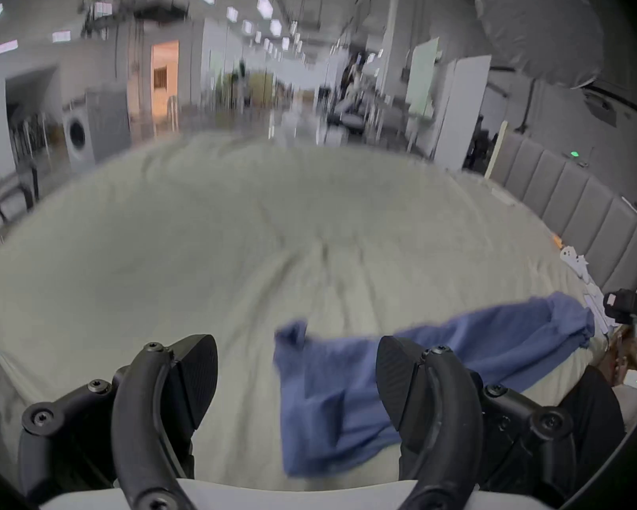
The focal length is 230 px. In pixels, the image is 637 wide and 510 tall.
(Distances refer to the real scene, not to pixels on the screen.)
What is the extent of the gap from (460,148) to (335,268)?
10.340 ft

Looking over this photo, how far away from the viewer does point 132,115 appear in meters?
4.25

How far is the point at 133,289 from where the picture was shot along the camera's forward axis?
238 mm

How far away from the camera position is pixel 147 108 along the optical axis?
4.49 metres

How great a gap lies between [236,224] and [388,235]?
28.6cm

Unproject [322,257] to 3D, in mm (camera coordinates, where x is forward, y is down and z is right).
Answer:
(345, 4, 6)

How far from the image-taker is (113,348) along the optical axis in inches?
6.82

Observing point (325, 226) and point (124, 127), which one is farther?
point (124, 127)

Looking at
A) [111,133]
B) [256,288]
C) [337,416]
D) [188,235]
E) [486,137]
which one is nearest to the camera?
[337,416]

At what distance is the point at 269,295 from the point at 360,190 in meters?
0.40

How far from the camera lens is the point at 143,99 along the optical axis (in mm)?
4249

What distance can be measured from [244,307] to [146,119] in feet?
22.49

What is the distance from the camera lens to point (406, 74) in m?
4.19

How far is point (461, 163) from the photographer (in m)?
2.42

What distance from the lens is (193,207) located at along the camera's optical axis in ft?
1.29

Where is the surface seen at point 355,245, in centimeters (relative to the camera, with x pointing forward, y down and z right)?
(38.3, -1.5, 6.3)

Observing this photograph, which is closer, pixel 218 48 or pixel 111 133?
pixel 111 133

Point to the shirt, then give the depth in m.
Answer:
(348, 393), 0.196 m
